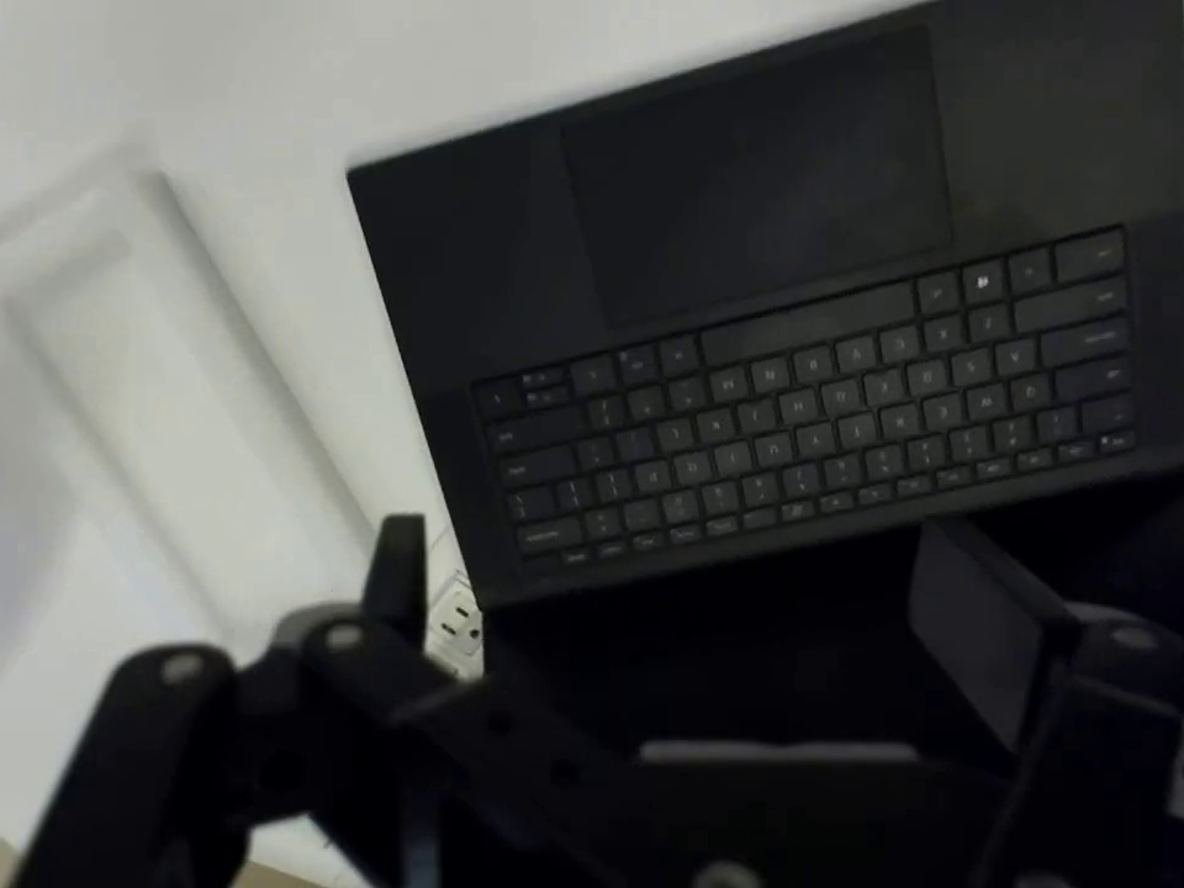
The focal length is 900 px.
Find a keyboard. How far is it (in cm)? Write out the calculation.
Position in the image: (931, 384)
Edges: (503, 489), (1130, 338)
Span in pixels = √((1130 - 503)² + (489 - 338)²) = 645 px
Actual span ≈ 28.3 cm
Depth = focal length · actual span / span in pixels = 900 · 28.3 / 645 = 39.5 cm
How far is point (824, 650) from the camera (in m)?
0.416
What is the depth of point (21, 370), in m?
0.433
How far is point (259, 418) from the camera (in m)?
0.427
